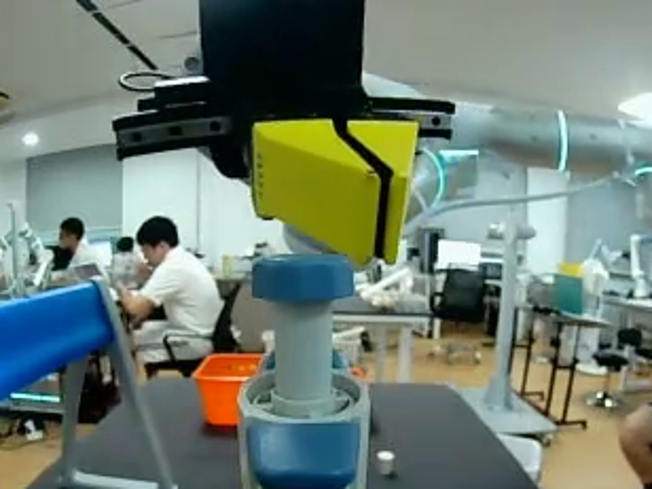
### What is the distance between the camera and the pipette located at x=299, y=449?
0.078 meters

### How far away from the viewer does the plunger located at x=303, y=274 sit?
0.085 meters

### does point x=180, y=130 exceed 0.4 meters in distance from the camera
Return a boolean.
false

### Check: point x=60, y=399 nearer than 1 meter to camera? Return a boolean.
false

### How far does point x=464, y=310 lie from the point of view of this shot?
4.090 meters

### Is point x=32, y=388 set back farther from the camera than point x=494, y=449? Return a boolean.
true

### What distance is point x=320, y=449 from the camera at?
0.078 meters

